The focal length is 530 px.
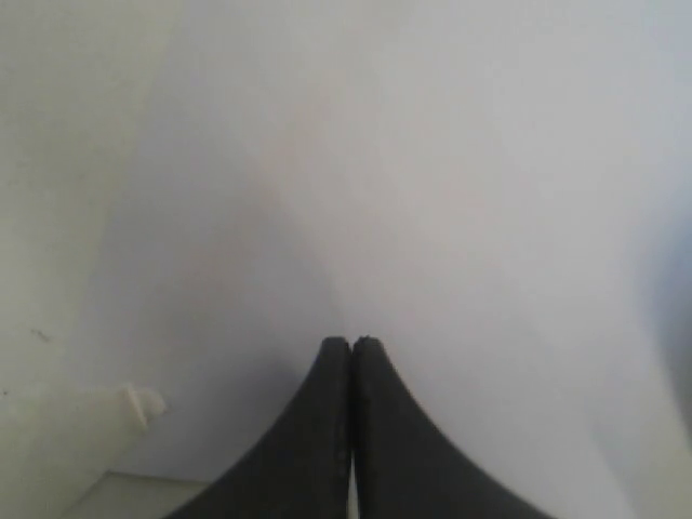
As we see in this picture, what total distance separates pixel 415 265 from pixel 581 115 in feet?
0.312

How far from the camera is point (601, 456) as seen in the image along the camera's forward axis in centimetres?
16.3

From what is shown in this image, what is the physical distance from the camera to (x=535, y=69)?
0.190m

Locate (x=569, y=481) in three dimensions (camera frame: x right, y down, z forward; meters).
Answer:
(0.065, 0.071, 0.156)

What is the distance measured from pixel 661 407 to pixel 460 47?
0.450 feet

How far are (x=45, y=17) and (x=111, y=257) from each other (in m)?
0.057

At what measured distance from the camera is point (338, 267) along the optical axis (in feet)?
0.462

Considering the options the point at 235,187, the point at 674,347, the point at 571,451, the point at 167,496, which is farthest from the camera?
the point at 674,347

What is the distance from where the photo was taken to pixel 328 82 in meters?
0.152

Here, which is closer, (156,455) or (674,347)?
(156,455)

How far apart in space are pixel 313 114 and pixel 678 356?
6.00 inches

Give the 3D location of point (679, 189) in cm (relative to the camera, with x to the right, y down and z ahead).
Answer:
(13.1, -1.8, 20.9)

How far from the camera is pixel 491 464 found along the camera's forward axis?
0.483ft

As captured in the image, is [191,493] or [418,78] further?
[418,78]

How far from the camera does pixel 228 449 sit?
4.68 inches

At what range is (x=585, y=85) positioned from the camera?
200mm

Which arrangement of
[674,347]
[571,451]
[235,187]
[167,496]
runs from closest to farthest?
[167,496]
[235,187]
[571,451]
[674,347]

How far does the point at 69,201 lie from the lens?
116mm

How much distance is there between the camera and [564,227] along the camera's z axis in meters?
0.179

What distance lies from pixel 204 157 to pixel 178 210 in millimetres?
15

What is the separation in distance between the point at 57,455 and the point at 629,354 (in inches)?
6.61

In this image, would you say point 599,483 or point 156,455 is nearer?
point 156,455

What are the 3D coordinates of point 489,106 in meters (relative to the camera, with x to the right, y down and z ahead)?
(0.048, -0.043, 0.177)
